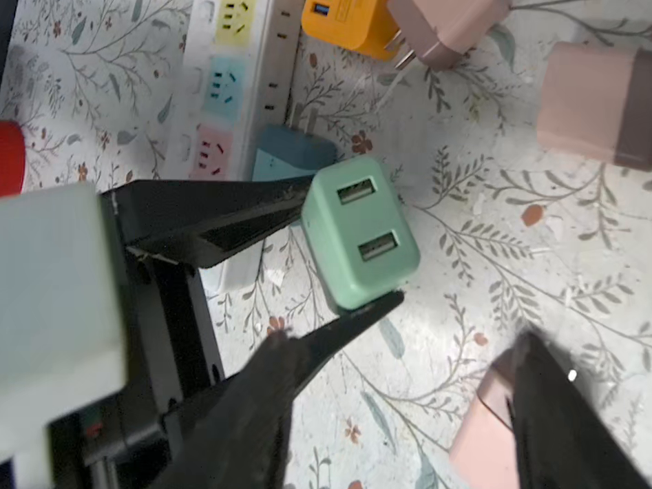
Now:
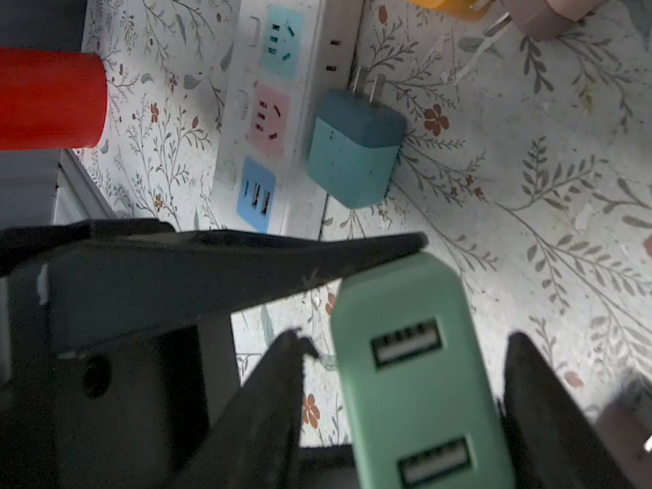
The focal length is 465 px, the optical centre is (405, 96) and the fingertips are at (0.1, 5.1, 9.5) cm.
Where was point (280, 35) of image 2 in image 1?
[222, 81]
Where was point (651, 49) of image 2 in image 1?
[515, 71]
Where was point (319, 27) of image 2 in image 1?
[259, 71]
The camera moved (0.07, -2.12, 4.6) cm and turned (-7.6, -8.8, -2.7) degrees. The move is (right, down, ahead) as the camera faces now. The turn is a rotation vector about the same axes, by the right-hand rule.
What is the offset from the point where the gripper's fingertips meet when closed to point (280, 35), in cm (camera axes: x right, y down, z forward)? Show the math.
Same point in image 1: (222, 81)
Lens distortion: small, but non-square pixels can throw off triangulation
Estimated depth ≈ 25.7 cm
Right of the camera ≈ -6.9 cm
Down from the camera ≈ -3.1 cm
From the fingertips = (right, down, depth) - fingertips = (-6.9, -3.1, 25.7) - (0.1, 5.1, 9.5) = (-7.0, -8.2, 16.2) cm
Between the fingers? no
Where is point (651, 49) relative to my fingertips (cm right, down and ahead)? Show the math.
Same point in image 1: (515, 71)
Lens distortion: small
With the camera's turn undone = (515, 71) rotated by (7.6, 8.8, 2.7) degrees = (599, 13)
Shift in x = 599 - 651 = -52 px
Pixels from centre = 599 - 405 = 194 px
Depth = (focal length * move right - pixels from centre * move ahead) / shift = (465 * 0.07 - 194 * 4.6) / (-52) = (32.55 - 892.4) / (-52) = -859.85 / (-52) = 16.5 cm
Right of the camera = (x - centre x) * depth / focal length = (651 - 405) * 16.5 / 465 = 8.7 cm
Down from the camera = (y - centre y) * depth / focal length = (49 - 96) * 16.5 / 465 = -1.7 cm
From the fingertips = (right, down, depth) - fingertips = (8.7, -1.7, 16.5) - (0.1, 5.1, 9.5) = (8.6, -6.8, 7.0) cm
Between the fingers? no
